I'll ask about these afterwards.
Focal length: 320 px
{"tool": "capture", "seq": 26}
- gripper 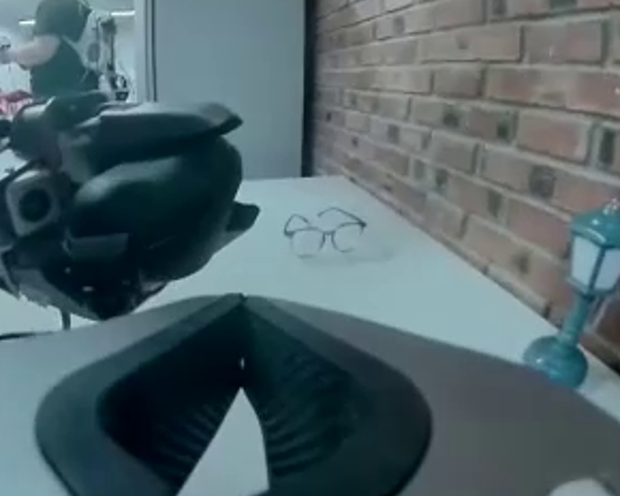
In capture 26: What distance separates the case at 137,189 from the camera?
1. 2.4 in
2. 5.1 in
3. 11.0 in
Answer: 2. 5.1 in
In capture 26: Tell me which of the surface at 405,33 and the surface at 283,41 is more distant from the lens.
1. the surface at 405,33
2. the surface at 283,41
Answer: 2. the surface at 283,41
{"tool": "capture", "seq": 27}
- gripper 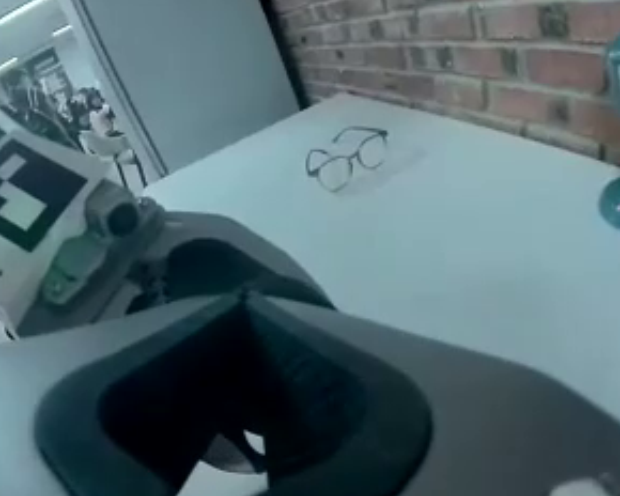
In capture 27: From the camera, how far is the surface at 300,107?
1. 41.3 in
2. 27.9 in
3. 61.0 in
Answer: 1. 41.3 in
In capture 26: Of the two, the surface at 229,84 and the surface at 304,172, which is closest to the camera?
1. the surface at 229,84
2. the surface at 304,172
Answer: 1. the surface at 229,84
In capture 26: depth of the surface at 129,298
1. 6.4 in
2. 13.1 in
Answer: 1. 6.4 in
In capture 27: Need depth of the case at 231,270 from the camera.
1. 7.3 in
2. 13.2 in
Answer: 1. 7.3 in
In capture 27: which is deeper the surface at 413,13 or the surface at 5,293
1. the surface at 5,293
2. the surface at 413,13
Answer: 2. the surface at 413,13
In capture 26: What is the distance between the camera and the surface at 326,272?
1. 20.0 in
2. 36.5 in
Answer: 1. 20.0 in
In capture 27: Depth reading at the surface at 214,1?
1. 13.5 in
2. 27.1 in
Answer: 2. 27.1 in
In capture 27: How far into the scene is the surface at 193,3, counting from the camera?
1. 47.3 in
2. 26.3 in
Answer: 2. 26.3 in
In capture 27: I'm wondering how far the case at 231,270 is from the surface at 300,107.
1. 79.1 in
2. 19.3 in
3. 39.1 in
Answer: 3. 39.1 in
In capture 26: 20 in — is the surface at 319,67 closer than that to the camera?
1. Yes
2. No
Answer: 2. No
